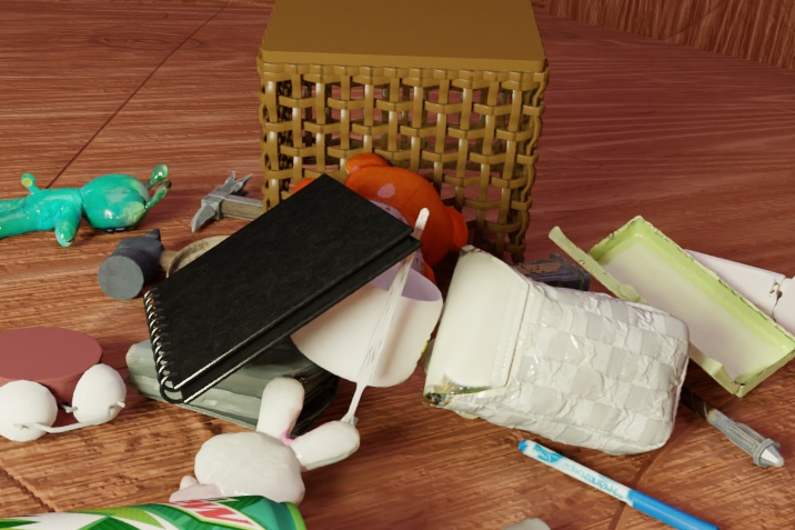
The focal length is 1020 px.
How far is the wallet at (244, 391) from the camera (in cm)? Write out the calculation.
Edges: (126, 362), (337, 391)
Physical size ≈ 14.9 cm
Size in pixels = √((337 − 126)² + (391 − 362)²) = 213 px
Depth = focal length × physical size / size in pixels = 1020 × 14.9 / 213 = 71.4 cm
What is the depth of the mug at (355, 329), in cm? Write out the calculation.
Edges: (321, 368), (438, 288)
Physical size ≈ 9.8 cm
Size in pixels = √((438 − 321)² + (368 − 288)²) = 142 px
Depth = focal length × physical size / size in pixels = 1020 × 9.8 / 142 = 70.4 cm
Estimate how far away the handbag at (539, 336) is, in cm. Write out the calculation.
Edges: (440, 321), (679, 402)
Physical size ≈ 17.6 cm
Size in pixels = √((679 − 440)² + (402 − 321)²) = 252 px
Depth = focal length × physical size / size in pixels = 1020 × 17.6 / 252 = 71.2 cm
